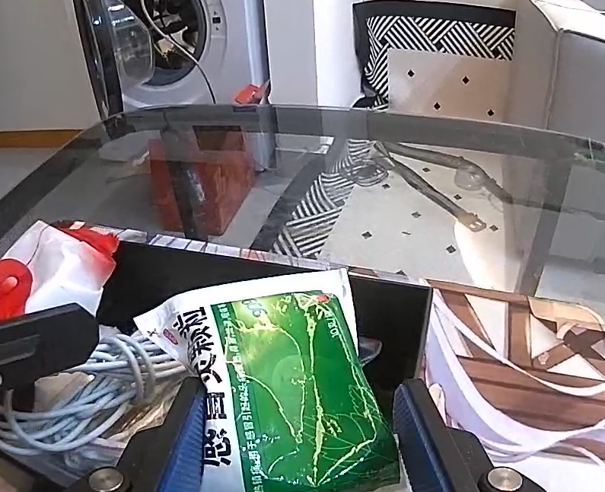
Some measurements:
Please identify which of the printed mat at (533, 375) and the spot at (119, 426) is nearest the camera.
The spot at (119, 426)
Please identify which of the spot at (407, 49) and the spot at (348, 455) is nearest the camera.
The spot at (348, 455)
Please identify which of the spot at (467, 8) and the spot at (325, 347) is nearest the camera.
The spot at (325, 347)
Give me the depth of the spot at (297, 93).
117.9 centimeters
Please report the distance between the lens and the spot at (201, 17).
107.7 centimeters
